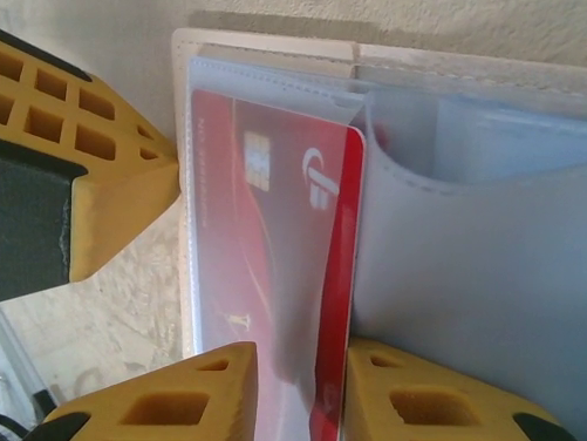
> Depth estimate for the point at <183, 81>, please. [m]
0.125 meters
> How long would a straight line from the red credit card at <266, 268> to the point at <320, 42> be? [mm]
47 millimeters
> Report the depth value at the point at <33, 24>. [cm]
20.5 centimeters
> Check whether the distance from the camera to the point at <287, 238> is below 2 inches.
no
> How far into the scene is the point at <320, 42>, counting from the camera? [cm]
8.8 centimeters
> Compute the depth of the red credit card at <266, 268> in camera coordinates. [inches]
3.9 inches
